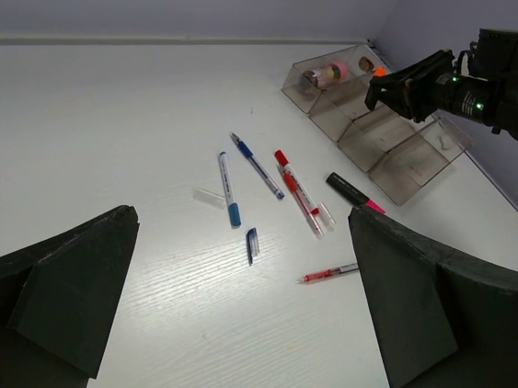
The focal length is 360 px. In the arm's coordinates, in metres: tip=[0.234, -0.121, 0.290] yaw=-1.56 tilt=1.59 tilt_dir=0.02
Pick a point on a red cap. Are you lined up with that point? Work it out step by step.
Red cap: pixel (279, 155)
Spot straight below the gripper: (164, 363)
Offset right in the image ≈ 0.132 m
Offset up in the image ≈ 0.309 m
Image right, in the arm's axes = (cos(yaw), sin(yaw)) = (cos(-1.56), sin(-1.56)) = (0.011, -1.000)
Image up, in the arm's axes = (-sin(yaw), cos(yaw)) = (1.000, 0.011)
Move = offset right * image right + offset up * image up = 0.132 * (0.011, -1.000) + 0.309 * (1.000, 0.011) = (0.310, -0.129) m
Goal = tip + move = (0.234, -0.121) + (0.310, -0.129) = (0.544, -0.250) m
Length of the move = sqrt(0.310^2 + (-0.129)^2) = 0.336 m
Lined up (within 0.02 m)? 0.336 >= 0.02, so no
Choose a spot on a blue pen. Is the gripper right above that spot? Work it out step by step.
Blue pen: pixel (238, 142)
Spot straight below the gripper: (164, 363)
Offset right in the image ≈ 0.064 m
Offset up in the image ≈ 0.318 m
Image right, in the arm's axes = (cos(yaw), sin(yaw)) = (cos(-1.56), sin(-1.56)) = (0.011, -1.000)
Image up, in the arm's axes = (-sin(yaw), cos(yaw)) = (1.000, 0.011)
Move = offset right * image right + offset up * image up = 0.064 * (0.011, -1.000) + 0.318 * (1.000, 0.011) = (0.319, -0.061) m
Goal = tip + move = (0.234, -0.121) + (0.319, -0.061) = (0.553, -0.182) m
Length of the move = sqrt(0.319^2 + (-0.061)^2) = 0.325 m
Lined up (within 0.02 m)? 0.325 >= 0.02, so no
